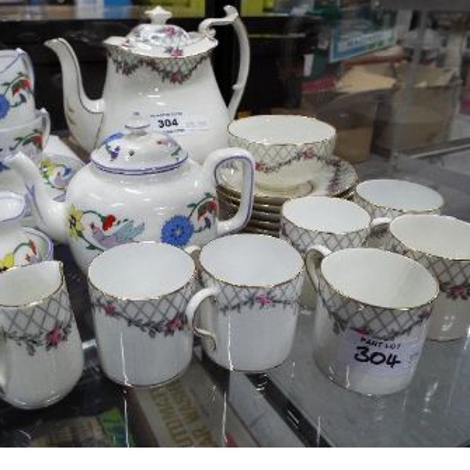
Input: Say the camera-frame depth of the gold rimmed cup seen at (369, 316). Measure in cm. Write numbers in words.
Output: Thirty-five centimetres
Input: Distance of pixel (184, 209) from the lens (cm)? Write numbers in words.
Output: Forty centimetres
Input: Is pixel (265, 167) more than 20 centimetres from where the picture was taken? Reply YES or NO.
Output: YES
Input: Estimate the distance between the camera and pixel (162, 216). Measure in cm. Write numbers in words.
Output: Thirty-nine centimetres
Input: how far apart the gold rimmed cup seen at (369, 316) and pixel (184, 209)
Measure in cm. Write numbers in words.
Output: Eleven centimetres
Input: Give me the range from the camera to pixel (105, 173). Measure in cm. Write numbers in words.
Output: Forty centimetres
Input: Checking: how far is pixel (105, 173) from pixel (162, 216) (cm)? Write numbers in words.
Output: Four centimetres
